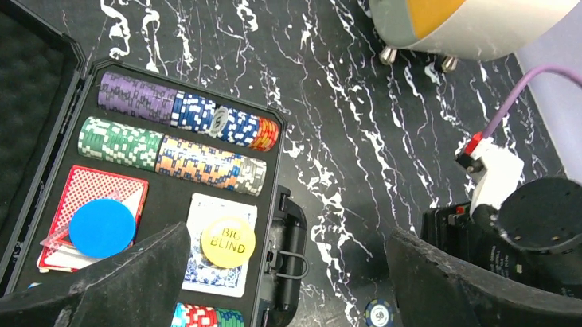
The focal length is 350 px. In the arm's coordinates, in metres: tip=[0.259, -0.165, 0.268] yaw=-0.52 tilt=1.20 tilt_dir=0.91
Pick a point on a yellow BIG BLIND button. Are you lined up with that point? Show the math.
Yellow BIG BLIND button: at (227, 239)
Spot straight below the gripper: (217, 267)
Gap right in the picture ≈ 0.008 m
Gap up in the picture ≈ 0.025 m
Picture right, in the arm's axes = (cos(yaw), sin(yaw)) = (cos(-0.52), sin(-0.52)) = (0.868, -0.497)
Picture up, in the arm's axes = (-sin(yaw), cos(yaw)) = (0.497, 0.868)
Move = gap right × picture right + gap up × picture up = 0.008 × (0.868, -0.497) + 0.025 × (0.497, 0.868) = (0.019, 0.018) m
Target = tip + move = (0.259, -0.165) + (0.019, 0.018) = (0.278, -0.147) m
Length of the move = √(0.019² + 0.018²) = 0.026 m
Lined up (within 0.02 m)? 0.026 ≥ 0.02, so no
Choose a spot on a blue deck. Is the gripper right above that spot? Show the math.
Blue deck: at (216, 277)
Spot straight below the gripper: (217, 267)
Gap right in the picture ≈ 0.003 m
Gap up in the picture ≈ -0.009 m
Picture right, in the arm's axes = (cos(yaw), sin(yaw)) = (cos(-0.52), sin(-0.52)) = (0.868, -0.497)
Picture up, in the arm's axes = (-sin(yaw), cos(yaw)) = (0.497, 0.868)
Move = gap right × picture right + gap up × picture up = 0.003 × (0.868, -0.497) + (-0.009) × (0.497, 0.868) = (-0.002, -0.009) m
Target = tip + move = (0.259, -0.165) + (-0.002, -0.009) = (0.257, -0.174) m
Length of the move = √((-0.002)² + (-0.009)²) = 0.009 m
Lined up (within 0.02 m)? 0.009 < 0.02, so yes
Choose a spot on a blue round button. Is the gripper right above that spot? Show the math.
Blue round button: at (101, 227)
Spot straight below the gripper: (217, 267)
Gap right in the picture ≈ -0.097 m
Gap up in the picture ≈ 0.027 m
Picture right, in the arm's axes = (cos(yaw), sin(yaw)) = (cos(-0.52), sin(-0.52)) = (0.868, -0.497)
Picture up, in the arm's axes = (-sin(yaw), cos(yaw)) = (0.497, 0.868)
Move = gap right × picture right + gap up × picture up = -0.097 × (0.868, -0.497) + 0.027 × (0.497, 0.868) = (-0.071, 0.072) m
Target = tip + move = (0.259, -0.165) + (-0.071, 0.072) = (0.188, -0.093) m
Length of the move = √((-0.071)² + 0.072²) = 0.101 m
Lined up (within 0.02 m)? 0.101 ≥ 0.02, so no
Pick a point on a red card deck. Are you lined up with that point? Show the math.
Red card deck: at (126, 184)
Spot straight below the gripper: (217, 267)
Gap right in the picture ≈ -0.085 m
Gap up in the picture ≈ 0.071 m
Picture right, in the arm's axes = (cos(yaw), sin(yaw)) = (cos(-0.52), sin(-0.52)) = (0.868, -0.497)
Picture up, in the arm's axes = (-sin(yaw), cos(yaw)) = (0.497, 0.868)
Move = gap right × picture right + gap up × picture up = -0.085 × (0.868, -0.497) + 0.071 × (0.497, 0.868) = (-0.038, 0.104) m
Target = tip + move = (0.259, -0.165) + (-0.038, 0.104) = (0.221, -0.061) m
Length of the move = √((-0.038)² + 0.104²) = 0.111 m
Lined up (within 0.02 m)? 0.111 ≥ 0.02, so no
